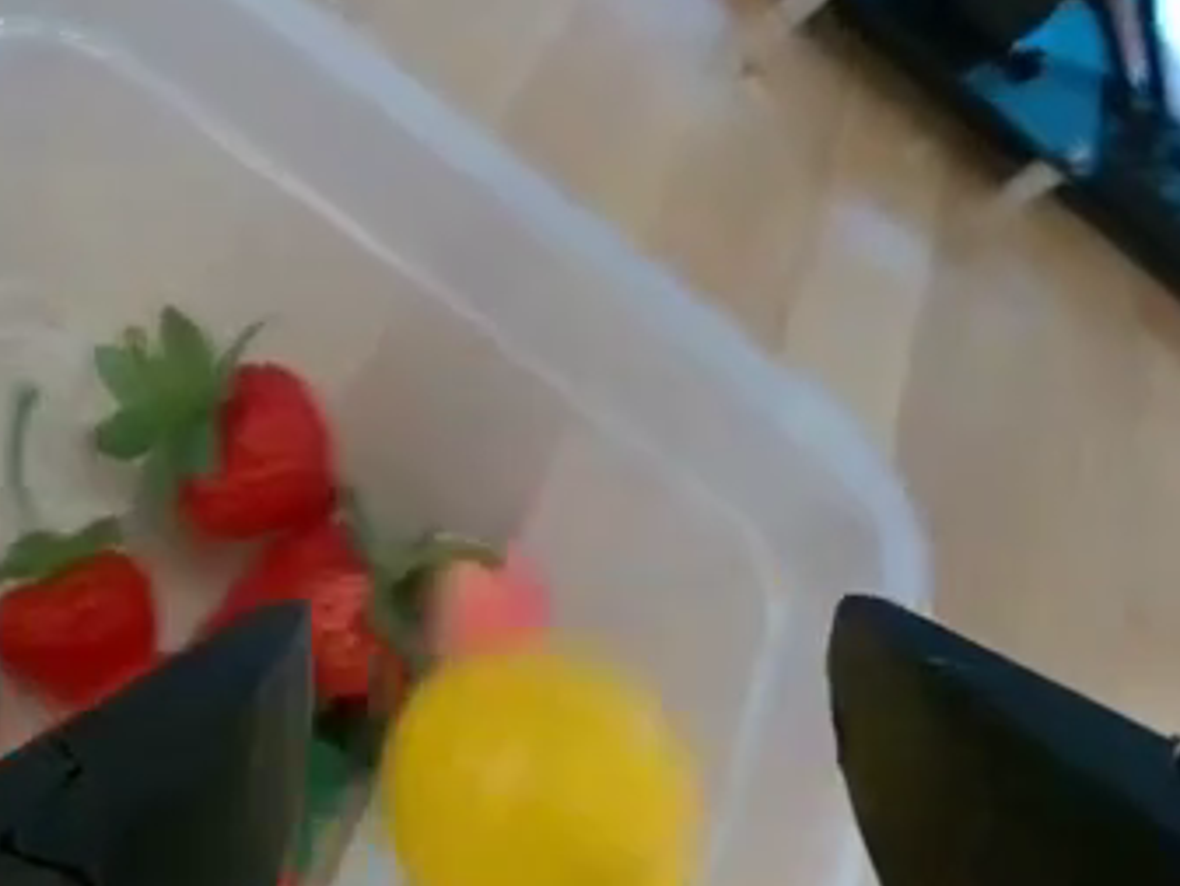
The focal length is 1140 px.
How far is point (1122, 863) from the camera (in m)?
0.063
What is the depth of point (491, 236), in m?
0.274
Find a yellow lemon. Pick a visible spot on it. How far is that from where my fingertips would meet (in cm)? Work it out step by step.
Where the fingertips would meet: pixel (567, 653), depth ≈ 11.0 cm
Yellow lemon: pixel (537, 796), depth ≈ 16.5 cm
Forward = object depth − fingertip depth = 16.5 − 11.0 = 5.5 cm
Right of the fingertips ≈ 0.1 cm
Down from the fingertips ≈ 3.1 cm
Total distance = √(forward² + right² + down²) = √(5.5² + 0.1² + 3.1²) = 6.3 cm
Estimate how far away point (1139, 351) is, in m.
0.404
